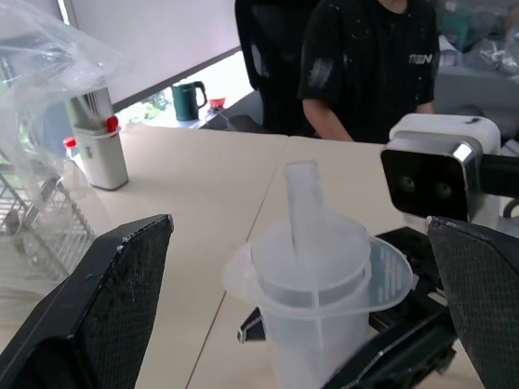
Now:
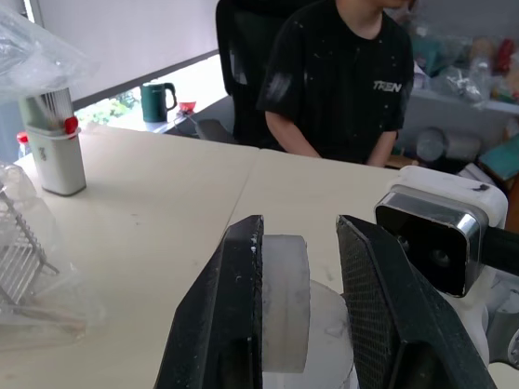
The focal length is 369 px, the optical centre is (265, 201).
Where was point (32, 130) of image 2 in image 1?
[78, 131]
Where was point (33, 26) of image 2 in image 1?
[78, 33]
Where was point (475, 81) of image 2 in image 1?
[512, 52]
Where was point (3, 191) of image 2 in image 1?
[60, 181]
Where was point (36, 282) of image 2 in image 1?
hidden
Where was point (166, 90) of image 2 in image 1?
[197, 89]
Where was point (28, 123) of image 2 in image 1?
[74, 125]
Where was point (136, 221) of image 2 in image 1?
[176, 210]
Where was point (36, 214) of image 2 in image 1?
[88, 203]
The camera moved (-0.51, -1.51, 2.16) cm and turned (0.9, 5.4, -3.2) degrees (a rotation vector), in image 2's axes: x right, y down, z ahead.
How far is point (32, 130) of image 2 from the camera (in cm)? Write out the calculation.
Same point in image 1: (78, 131)
Lens distortion: small
With the camera's turn undone = (78, 131) rotated by (-0.9, -5.4, 3.2) degrees = (37, 122)
Parallax in y = 122 − 130 = -8 px, too small to triangulate
Estimated depth ≈ 47.7 cm
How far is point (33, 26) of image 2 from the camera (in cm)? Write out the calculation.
Same point in image 1: (78, 33)
Lens distortion: small
With the camera's turn undone = (78, 33) rotated by (-0.9, -5.4, 3.2) degrees = (44, 20)
Parallax in x = 44 − 33 = 11 px
Pixels from centre = 44 − 265 = -221 px
Depth = (focal length × move right − pixels from centre × move ahead) ÷ parallax = (369 × (-0.51) − (-221) × 2.16) ÷ 11 = (-188.19 − (-477.36)) ÷ 11 = 289.17 ÷ 11 = 26.3 cm
